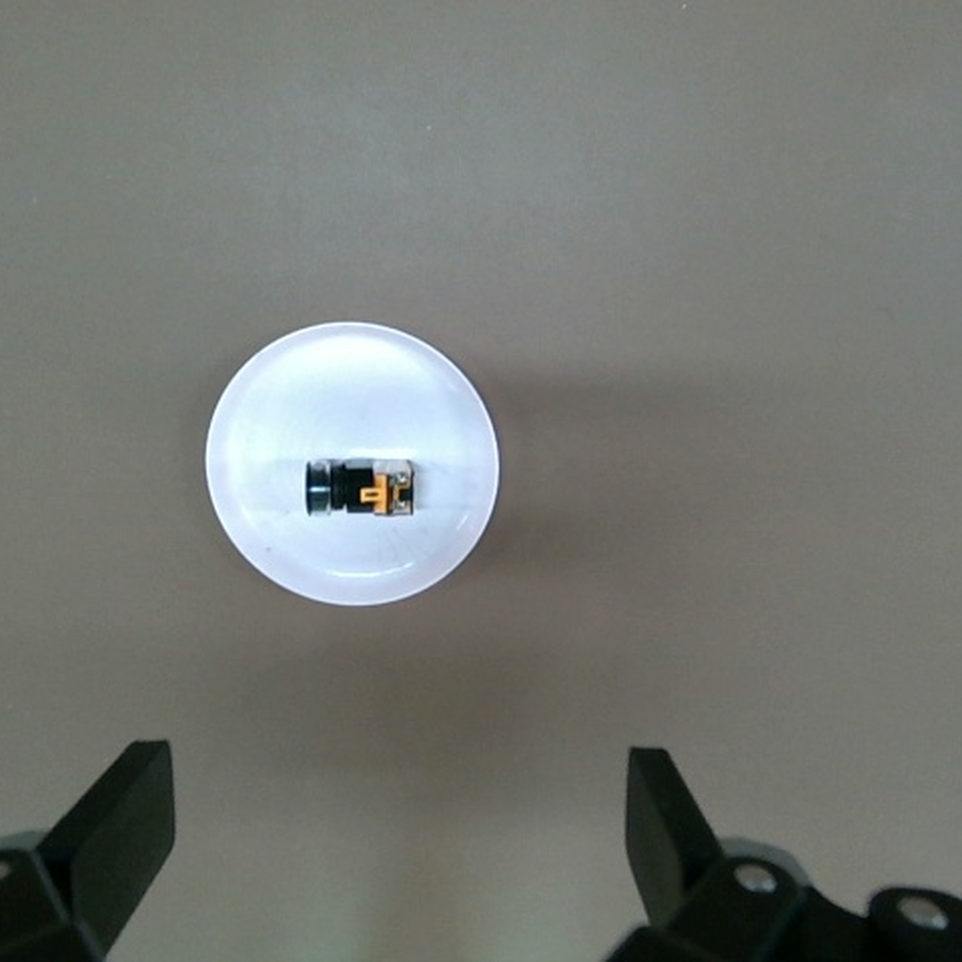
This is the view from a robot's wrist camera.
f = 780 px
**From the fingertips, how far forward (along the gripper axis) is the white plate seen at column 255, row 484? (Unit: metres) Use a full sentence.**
Along where the gripper points, the separation between its tips and the white plate seen at column 255, row 484 is 0.355 metres.

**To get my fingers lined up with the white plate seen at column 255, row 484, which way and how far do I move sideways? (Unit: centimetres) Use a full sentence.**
Measured left/right from the fingertips, the white plate seen at column 255, row 484 sits 12.0 centimetres left.

